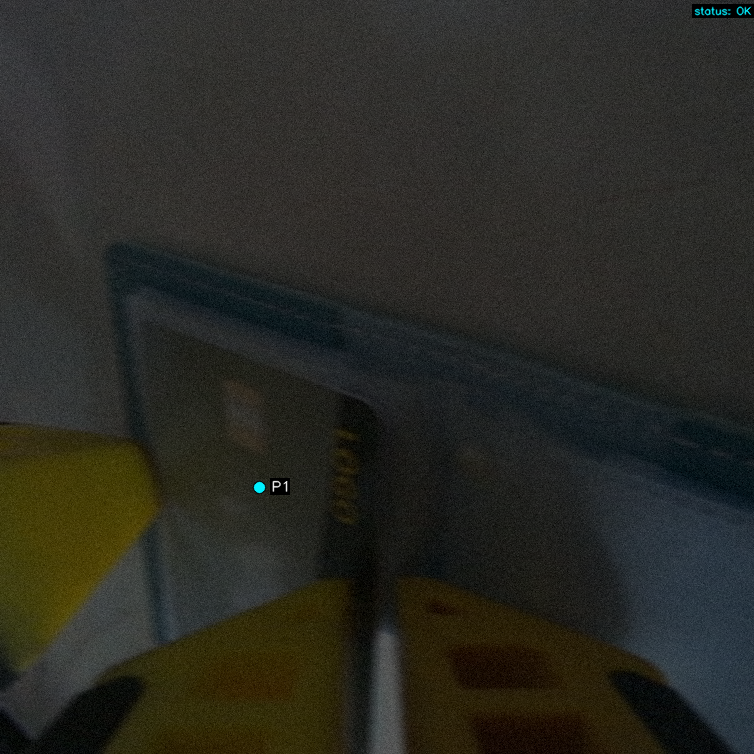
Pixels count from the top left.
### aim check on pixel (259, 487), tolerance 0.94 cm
no

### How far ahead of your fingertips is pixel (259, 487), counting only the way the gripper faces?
about 2.2 cm

